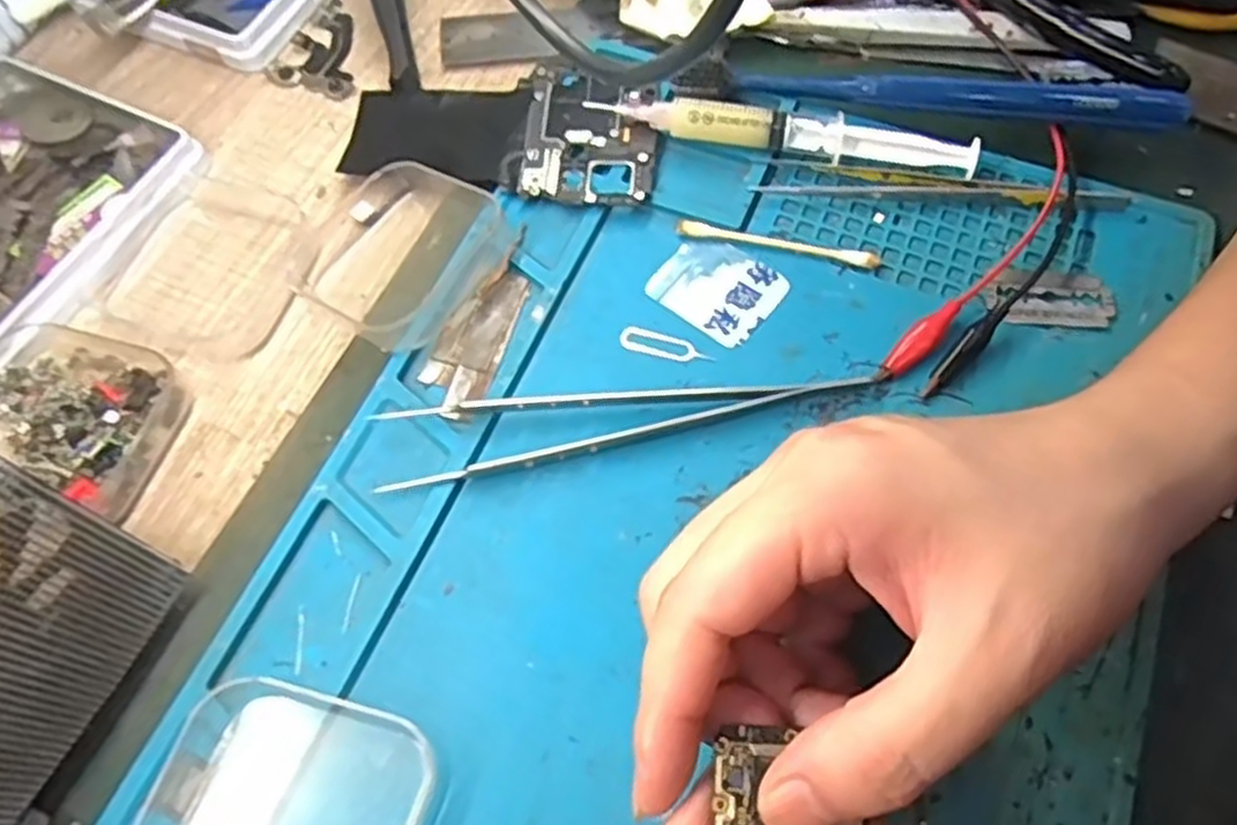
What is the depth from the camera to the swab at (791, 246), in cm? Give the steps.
Edge pixels: (677, 227), (881, 263)
Actual size across the view ≈ 7.3 cm
Size in pixels = √((881 − 677)² + (263 − 227)²) = 207 px
Focal length ≈ 860 px
Depth = focal length × actual size / size in pixels = 860 × 7.3 / 207 = 30.3 cm
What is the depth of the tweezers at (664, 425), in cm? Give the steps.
Edge pixels: (379, 491), (889, 375)
Actual size across the view ≈ 16.5 cm
Size in pixels = √((889 − 379)² + (491 − 375)²) = 523 px
Depth = focal length × actual size / size in pixels = 860 × 16.5 / 523 = 27.1 cm
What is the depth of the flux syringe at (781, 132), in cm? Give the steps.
Edge pixels: (585, 102), (978, 165)
Actual size across the view ≈ 14.4 cm
Size in pixels = √((978 − 585)² + (165 − 102)²) = 398 px
Depth = focal length × actual size / size in pixels = 860 × 14.4 / 398 = 31.1 cm
